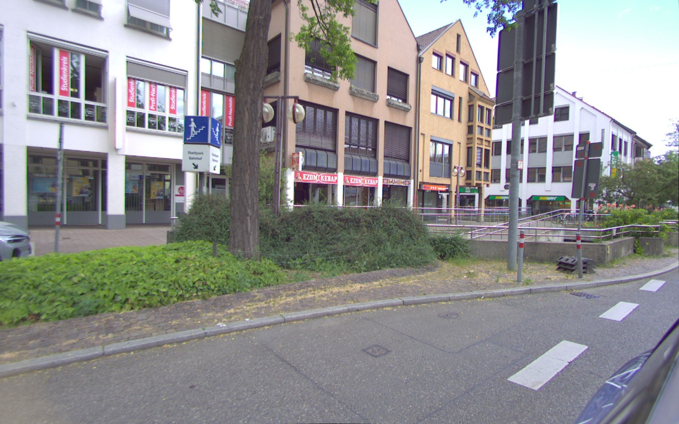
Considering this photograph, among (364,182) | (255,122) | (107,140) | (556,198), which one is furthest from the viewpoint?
(556,198)

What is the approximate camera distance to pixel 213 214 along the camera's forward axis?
8.73 m

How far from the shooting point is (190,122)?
9.47 meters

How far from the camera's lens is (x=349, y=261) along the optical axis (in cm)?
761

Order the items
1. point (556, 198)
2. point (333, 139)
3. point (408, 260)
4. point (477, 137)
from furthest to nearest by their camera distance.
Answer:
1. point (556, 198)
2. point (477, 137)
3. point (333, 139)
4. point (408, 260)

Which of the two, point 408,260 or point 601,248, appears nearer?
point 408,260

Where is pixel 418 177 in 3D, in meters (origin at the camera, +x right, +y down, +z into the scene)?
(5.68, -1.96, 23.88)

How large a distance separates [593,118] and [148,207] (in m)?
42.4

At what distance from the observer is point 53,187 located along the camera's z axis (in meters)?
15.5

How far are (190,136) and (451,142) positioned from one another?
21858 millimetres

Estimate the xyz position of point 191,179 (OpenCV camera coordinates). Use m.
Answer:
(-6.86, -1.31, 16.76)

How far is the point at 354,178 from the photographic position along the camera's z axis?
20.2 meters

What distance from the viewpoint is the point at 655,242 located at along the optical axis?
11.2m

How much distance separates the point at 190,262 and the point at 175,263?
0.89 ft

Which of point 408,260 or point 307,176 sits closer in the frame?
point 408,260

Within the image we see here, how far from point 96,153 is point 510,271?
16267 mm

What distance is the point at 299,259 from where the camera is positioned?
25.1 feet

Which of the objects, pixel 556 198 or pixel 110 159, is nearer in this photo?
pixel 110 159

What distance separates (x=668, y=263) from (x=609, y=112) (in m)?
34.3

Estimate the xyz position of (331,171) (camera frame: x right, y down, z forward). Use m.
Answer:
(-0.22, -2.01, 19.88)

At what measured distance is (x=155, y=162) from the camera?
59.4 feet

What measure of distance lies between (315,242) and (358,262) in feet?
3.95

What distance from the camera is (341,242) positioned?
811 cm
